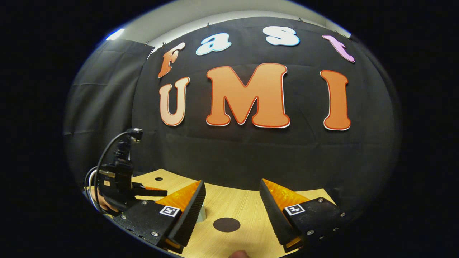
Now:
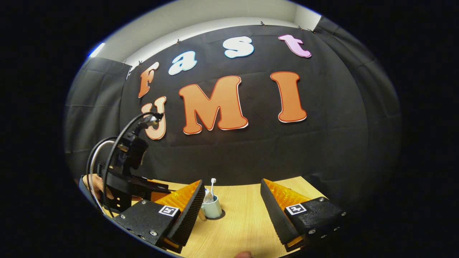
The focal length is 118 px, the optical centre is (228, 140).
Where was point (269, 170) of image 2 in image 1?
[297, 180]
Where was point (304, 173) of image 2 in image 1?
[327, 186]
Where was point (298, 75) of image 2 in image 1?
[346, 78]
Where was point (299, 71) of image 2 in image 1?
[347, 74]
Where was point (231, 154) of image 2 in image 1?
[260, 156]
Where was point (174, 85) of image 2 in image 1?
[201, 66]
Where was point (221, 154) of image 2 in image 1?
[249, 155]
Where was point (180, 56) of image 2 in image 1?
[211, 38]
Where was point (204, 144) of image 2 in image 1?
[230, 140]
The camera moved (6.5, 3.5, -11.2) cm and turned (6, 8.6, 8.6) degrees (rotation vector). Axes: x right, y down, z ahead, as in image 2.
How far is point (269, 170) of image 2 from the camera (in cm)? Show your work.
Match in image 1: (297, 180)
Lens distortion: too large to triangulate
Depth: about 58.8 cm
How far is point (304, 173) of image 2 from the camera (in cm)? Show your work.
Match in image 1: (327, 186)
Lens distortion: too large to triangulate
Depth: about 55.9 cm
